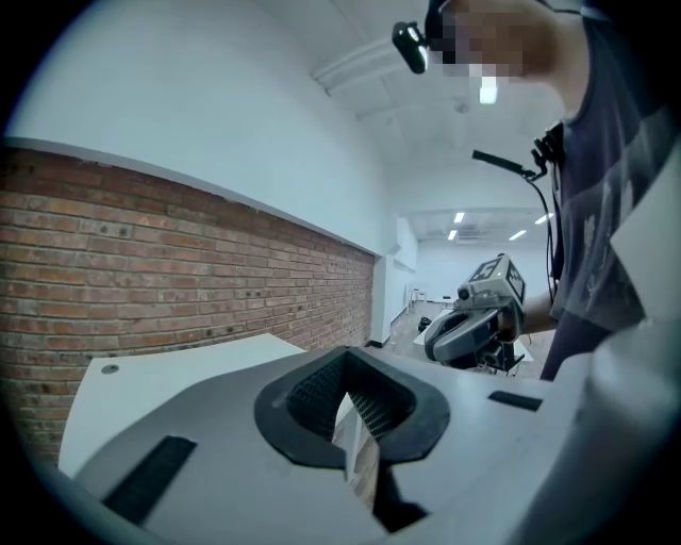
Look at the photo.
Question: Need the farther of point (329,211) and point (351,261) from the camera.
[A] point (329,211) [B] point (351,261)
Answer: [B] point (351,261)

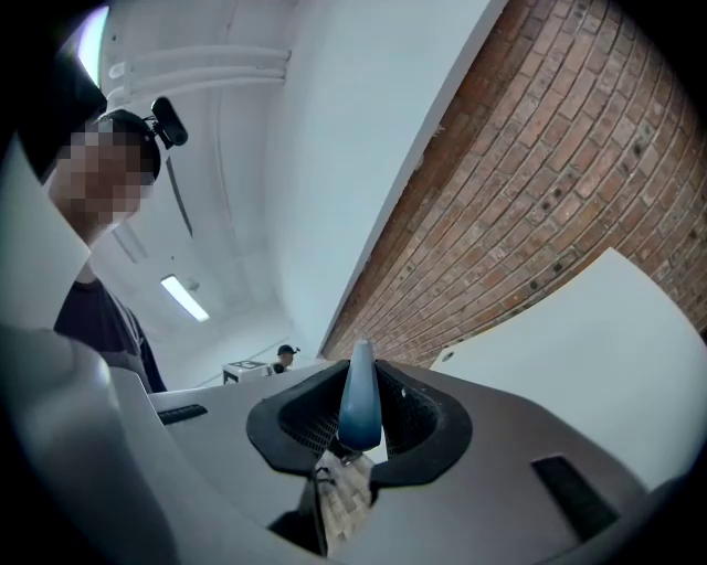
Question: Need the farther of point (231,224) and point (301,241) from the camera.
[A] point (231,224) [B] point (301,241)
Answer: [A] point (231,224)

